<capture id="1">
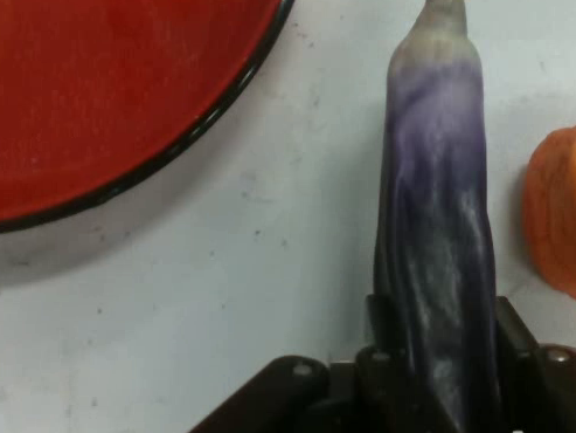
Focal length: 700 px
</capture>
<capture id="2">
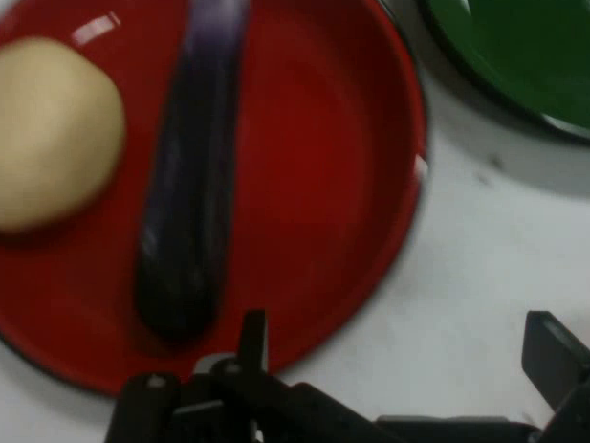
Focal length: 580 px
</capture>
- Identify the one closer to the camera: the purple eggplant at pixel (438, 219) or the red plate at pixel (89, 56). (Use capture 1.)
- the purple eggplant
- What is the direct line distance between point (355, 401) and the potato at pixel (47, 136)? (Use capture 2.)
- about 19.2cm
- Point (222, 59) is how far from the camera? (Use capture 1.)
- about 26.8cm
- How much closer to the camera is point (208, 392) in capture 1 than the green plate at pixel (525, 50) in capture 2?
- 5.1cm
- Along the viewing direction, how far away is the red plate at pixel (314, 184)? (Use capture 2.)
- about 29.9cm
